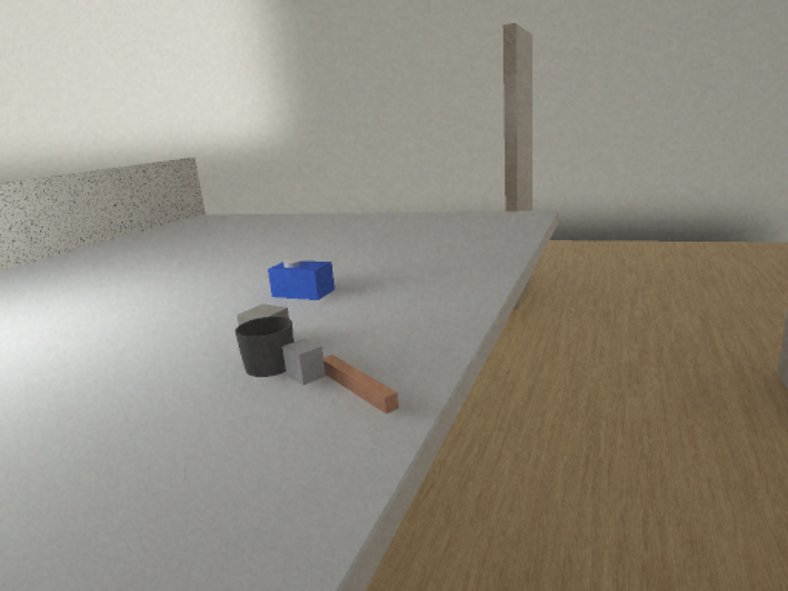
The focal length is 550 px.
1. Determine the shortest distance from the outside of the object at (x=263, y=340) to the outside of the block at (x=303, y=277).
Roughly 18.9 centimetres
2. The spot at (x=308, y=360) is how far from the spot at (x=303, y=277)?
Roughly 27.4 centimetres
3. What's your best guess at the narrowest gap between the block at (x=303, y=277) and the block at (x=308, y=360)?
Roughly 22.8 centimetres
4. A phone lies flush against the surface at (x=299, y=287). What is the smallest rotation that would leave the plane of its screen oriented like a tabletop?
Roughly 90°
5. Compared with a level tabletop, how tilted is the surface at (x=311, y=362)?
Roughly 90°
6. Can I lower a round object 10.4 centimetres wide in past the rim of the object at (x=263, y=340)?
No
